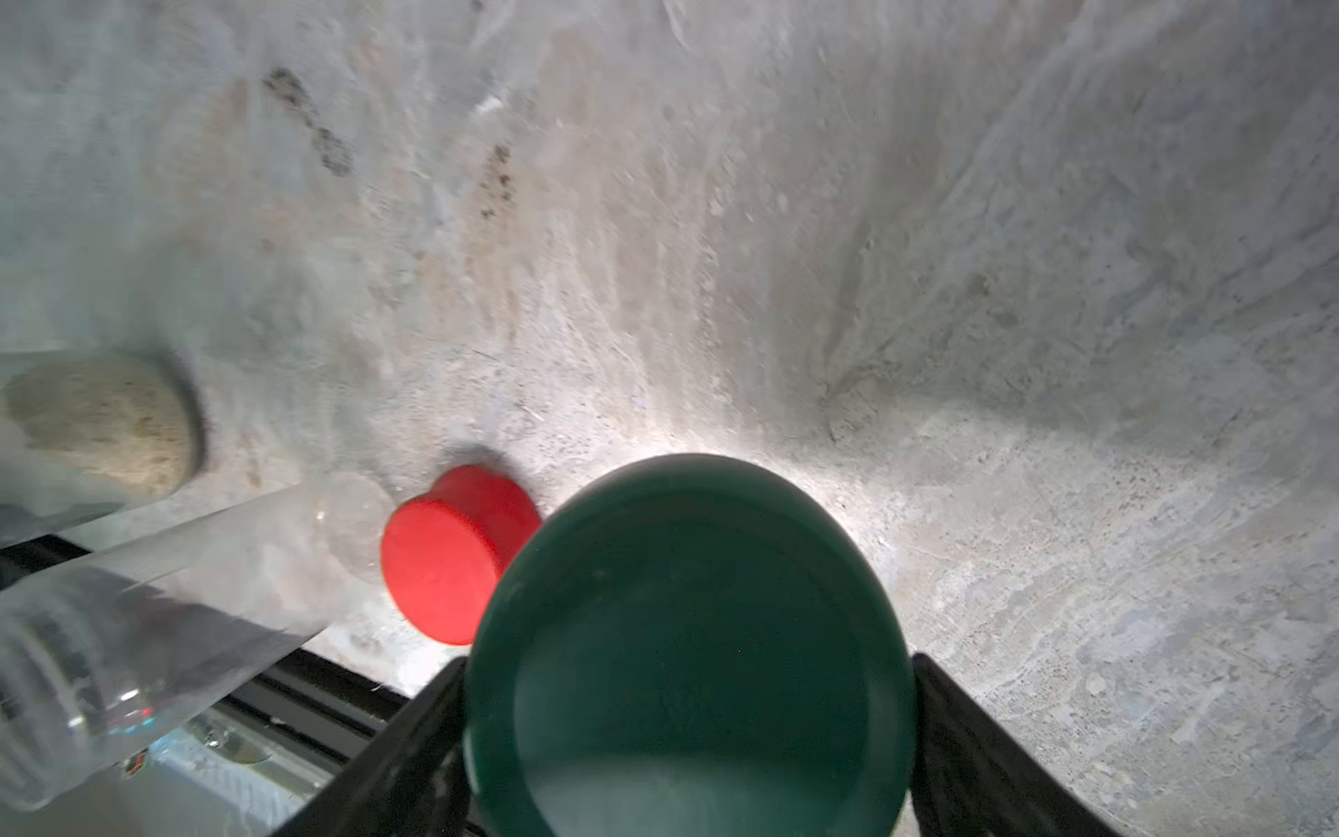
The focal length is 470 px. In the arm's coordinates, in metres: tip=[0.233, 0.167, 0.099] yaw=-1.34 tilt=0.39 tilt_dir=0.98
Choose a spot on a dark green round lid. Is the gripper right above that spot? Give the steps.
Dark green round lid: at (690, 695)
Spot straight below the gripper: (684, 681)
Gap right in the picture ~ 0.005 m
Gap up in the picture ~ 0.010 m, ignoring height (the point only appears below the landing spot because of the viewpoint)
Picture right, in the arm's axes = (cos(yaw), sin(yaw)) = (cos(-1.34), sin(-1.34)) = (0.229, -0.973)
Picture up, in the arm's axes = (-sin(yaw), cos(yaw)) = (0.973, 0.229)
Move = gap right * picture right + gap up * picture up = 0.005 * (0.229, -0.973) + 0.010 * (0.973, 0.229) = (0.011, -0.003) m
Goal = tip + move = (0.233, 0.167) + (0.011, -0.003) = (0.244, 0.164) m
Distance to move = sqrt(0.011**2 + (-0.003)**2) = 0.011 m
Lined up (within 0.02 m)? 0.011 < 0.02, so yes
